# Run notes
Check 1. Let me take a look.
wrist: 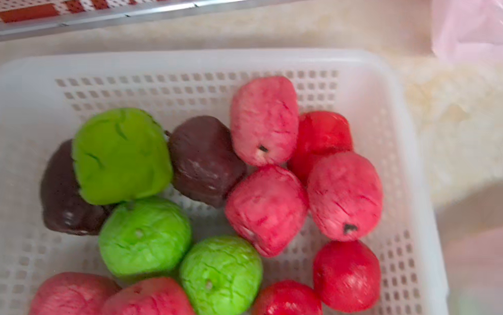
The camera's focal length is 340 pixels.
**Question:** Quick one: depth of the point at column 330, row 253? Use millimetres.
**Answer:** 287 mm.

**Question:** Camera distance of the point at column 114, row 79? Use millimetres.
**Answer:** 321 mm.

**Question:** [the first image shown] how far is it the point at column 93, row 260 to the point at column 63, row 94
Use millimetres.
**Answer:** 148 mm.

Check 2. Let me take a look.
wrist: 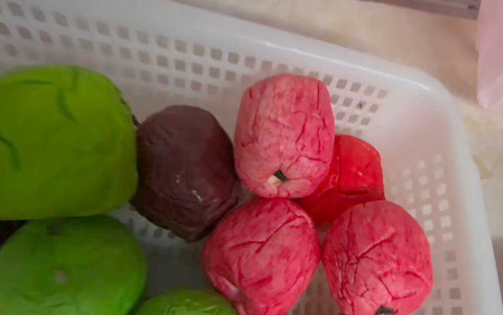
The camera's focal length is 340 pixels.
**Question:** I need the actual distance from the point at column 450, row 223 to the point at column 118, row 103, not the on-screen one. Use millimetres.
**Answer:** 202 mm.

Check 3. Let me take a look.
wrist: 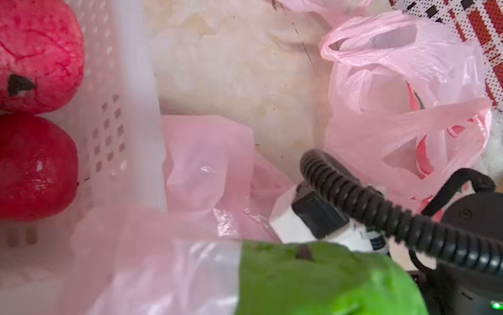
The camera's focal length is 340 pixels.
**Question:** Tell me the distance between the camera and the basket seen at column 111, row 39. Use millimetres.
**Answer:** 230 mm.

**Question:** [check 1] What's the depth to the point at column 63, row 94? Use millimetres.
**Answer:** 333 mm.

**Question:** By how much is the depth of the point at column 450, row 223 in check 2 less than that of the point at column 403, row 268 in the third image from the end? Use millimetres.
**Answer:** 61 mm.

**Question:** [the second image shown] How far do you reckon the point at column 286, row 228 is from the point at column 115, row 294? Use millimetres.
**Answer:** 95 mm.

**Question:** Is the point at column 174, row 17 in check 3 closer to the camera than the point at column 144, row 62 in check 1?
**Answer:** No.

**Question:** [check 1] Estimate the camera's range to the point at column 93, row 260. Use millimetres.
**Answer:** 357 mm.

